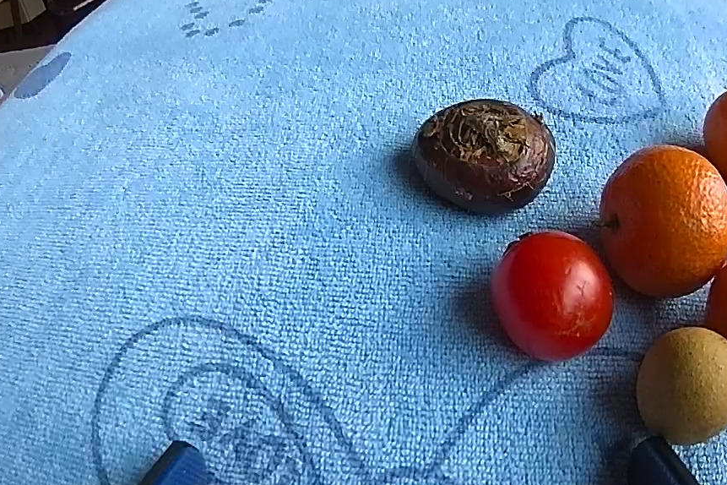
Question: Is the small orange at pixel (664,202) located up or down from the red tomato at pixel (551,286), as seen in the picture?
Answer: Up

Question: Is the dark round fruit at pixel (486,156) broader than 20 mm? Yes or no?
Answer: Yes

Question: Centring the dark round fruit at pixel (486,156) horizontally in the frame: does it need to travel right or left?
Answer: Left

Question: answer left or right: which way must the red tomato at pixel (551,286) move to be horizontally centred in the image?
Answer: Left

